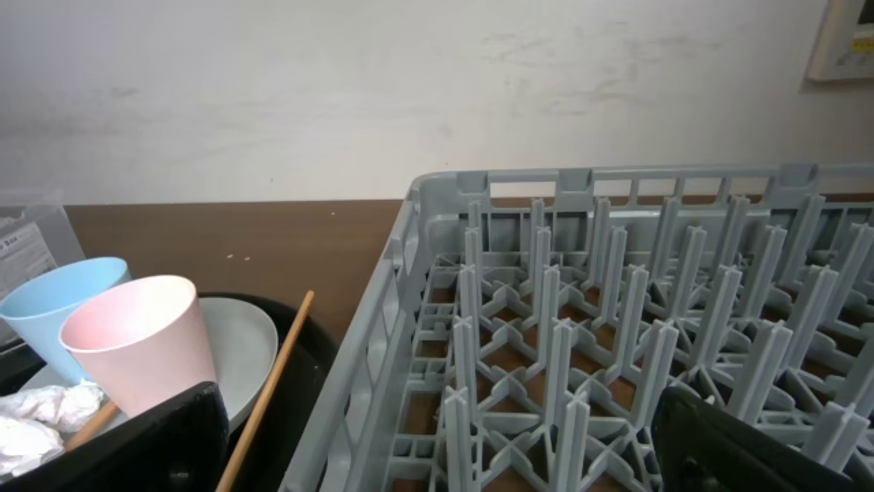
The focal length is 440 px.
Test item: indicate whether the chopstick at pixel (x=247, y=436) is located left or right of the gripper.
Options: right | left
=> left
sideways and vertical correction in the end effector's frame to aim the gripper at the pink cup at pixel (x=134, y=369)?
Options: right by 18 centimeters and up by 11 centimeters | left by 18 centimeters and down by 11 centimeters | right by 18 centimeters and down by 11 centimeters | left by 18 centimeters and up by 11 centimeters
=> left by 18 centimeters and down by 11 centimeters
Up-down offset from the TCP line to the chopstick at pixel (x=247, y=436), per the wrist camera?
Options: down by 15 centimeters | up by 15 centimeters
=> down by 15 centimeters
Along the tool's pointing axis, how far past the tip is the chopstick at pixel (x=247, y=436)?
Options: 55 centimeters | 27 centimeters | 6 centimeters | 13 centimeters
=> 13 centimeters
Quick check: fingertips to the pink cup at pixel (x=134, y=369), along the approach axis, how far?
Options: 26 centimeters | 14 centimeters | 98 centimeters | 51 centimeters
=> 14 centimeters
